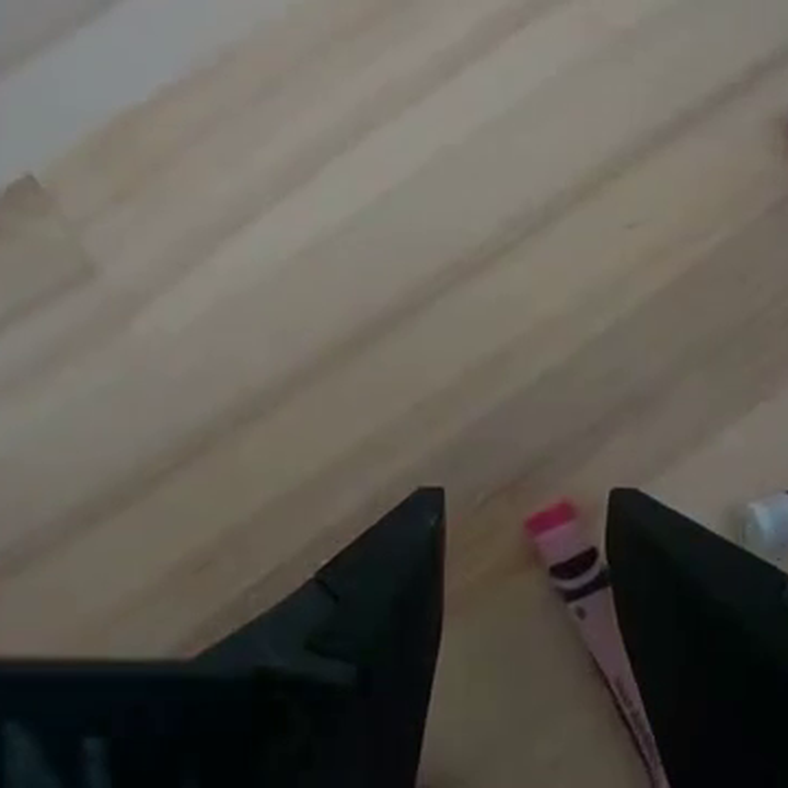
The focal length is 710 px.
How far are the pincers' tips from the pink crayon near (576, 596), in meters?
Around 0.018 m, I'd say.
